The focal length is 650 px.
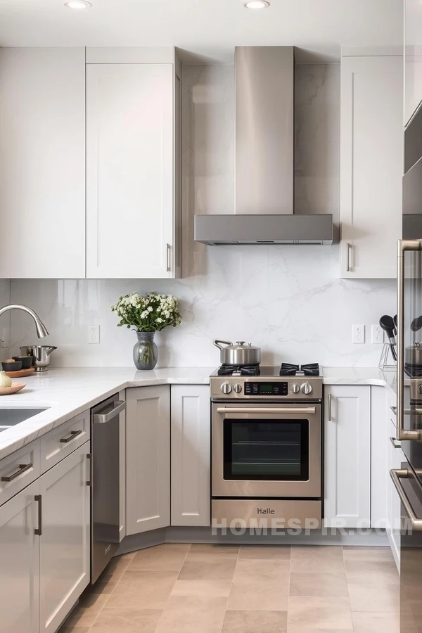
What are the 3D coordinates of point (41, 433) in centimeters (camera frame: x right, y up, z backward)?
(-54, -38, -210)

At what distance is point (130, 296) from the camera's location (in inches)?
149

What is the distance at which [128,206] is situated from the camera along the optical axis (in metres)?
3.62

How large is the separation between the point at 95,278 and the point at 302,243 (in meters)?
1.22

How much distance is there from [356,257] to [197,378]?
43.8 inches

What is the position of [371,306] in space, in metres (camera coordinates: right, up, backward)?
(0.96, 0.06, -3.91)

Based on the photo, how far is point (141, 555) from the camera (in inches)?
133

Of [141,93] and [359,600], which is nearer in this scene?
[359,600]

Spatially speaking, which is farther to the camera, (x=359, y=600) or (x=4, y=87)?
(x=4, y=87)

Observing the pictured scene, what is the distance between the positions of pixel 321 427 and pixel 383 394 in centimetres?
37

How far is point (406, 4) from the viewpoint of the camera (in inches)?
75.4

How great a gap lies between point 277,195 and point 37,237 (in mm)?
1356

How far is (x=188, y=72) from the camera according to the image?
3.92 metres

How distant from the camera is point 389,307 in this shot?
12.7 ft

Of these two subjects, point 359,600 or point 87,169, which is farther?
point 87,169

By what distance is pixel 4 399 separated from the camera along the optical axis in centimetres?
270

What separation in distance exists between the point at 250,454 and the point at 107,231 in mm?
1453

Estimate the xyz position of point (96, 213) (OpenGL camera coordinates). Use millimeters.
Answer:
(-641, 574, -3629)

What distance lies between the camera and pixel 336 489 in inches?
136

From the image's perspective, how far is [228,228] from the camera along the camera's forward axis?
3461 millimetres

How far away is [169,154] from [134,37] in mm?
631
